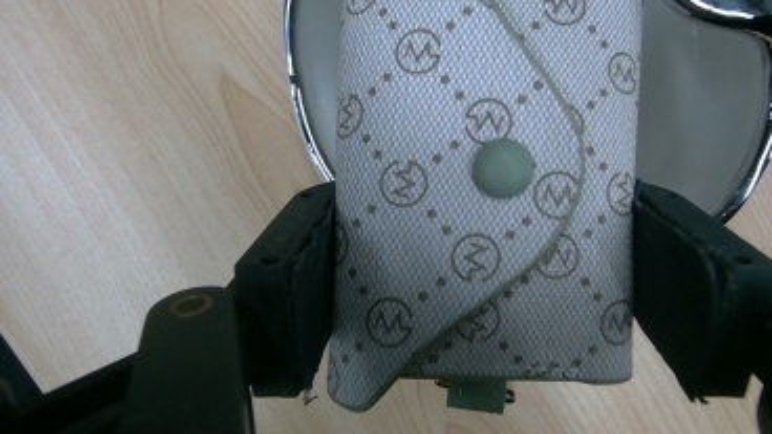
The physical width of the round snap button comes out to 1 centimeter.
